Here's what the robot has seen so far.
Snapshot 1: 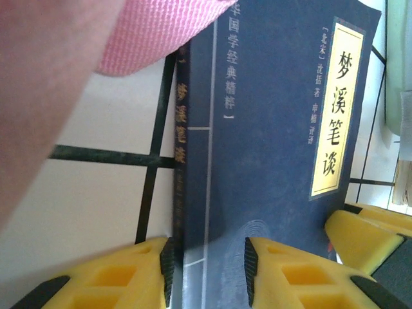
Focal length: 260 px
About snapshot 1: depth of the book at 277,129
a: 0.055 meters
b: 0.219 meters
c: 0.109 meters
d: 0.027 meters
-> c
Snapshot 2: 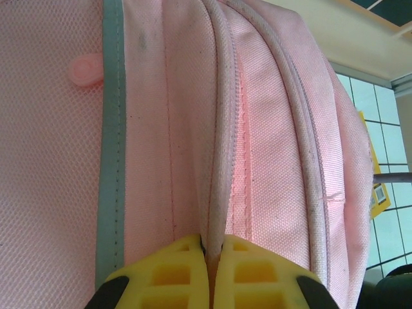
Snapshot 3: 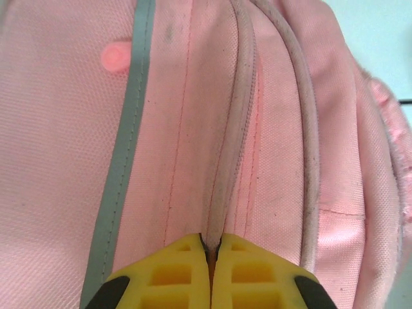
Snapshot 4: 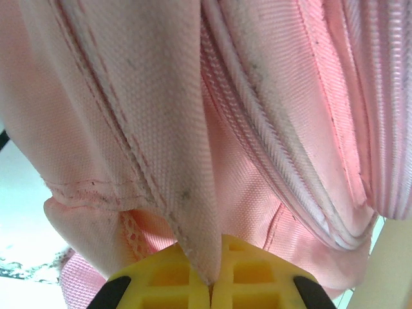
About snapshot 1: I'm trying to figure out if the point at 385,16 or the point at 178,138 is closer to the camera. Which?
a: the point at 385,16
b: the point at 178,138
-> b
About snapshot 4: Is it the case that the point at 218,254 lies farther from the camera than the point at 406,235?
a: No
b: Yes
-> a
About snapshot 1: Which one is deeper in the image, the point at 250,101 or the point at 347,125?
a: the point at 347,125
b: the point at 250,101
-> a
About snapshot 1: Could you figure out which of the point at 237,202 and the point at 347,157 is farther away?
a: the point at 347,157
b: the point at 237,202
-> a
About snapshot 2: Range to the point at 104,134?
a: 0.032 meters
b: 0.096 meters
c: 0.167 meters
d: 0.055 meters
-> b
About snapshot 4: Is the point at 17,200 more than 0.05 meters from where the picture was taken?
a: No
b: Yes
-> b
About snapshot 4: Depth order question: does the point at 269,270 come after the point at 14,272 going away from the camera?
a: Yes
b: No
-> b
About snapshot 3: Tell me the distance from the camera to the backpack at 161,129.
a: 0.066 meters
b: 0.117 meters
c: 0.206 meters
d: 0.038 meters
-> b
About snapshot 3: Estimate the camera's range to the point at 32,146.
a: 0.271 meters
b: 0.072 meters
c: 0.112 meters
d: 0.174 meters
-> c
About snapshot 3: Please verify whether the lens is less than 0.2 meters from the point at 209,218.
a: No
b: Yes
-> b
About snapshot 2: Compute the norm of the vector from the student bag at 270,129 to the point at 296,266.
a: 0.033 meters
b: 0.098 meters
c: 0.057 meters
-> c
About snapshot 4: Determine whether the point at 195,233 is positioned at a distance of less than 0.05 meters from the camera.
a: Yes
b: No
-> b
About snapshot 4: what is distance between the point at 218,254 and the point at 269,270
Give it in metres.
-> 0.014 meters
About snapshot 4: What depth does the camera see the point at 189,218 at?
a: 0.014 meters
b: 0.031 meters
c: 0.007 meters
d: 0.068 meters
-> d
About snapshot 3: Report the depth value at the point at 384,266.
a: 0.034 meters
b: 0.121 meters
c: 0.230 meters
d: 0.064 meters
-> b
